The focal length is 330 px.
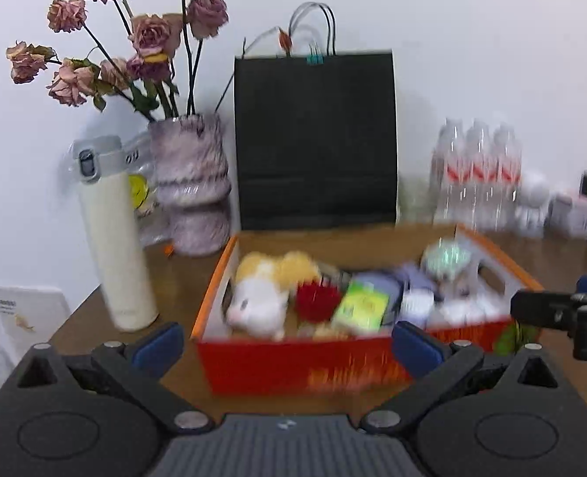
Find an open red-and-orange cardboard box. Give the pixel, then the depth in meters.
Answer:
(290, 370), 0.245 meters

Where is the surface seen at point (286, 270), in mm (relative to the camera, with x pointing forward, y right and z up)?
(381, -8, -37)

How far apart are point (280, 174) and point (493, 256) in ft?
1.08

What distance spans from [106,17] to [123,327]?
604mm

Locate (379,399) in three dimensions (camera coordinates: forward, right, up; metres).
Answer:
(0.251, 0.074, -0.138)

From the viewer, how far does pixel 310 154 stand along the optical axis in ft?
1.61

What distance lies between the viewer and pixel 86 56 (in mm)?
498

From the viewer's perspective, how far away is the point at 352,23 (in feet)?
1.62

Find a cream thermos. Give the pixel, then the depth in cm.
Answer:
(114, 247), 31.9 cm

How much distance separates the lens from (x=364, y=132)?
18.49 inches

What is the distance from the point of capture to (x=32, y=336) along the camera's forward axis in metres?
0.81

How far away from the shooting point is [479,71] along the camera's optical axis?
50.8cm

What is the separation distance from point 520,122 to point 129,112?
2.648ft

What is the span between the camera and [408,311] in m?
0.34

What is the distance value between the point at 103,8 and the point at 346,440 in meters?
0.78

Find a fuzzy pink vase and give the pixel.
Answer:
(190,185)

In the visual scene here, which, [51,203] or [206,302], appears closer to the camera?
[206,302]

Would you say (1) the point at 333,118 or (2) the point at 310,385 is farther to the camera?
(1) the point at 333,118

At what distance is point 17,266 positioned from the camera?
725mm

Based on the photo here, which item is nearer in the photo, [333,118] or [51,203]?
[333,118]
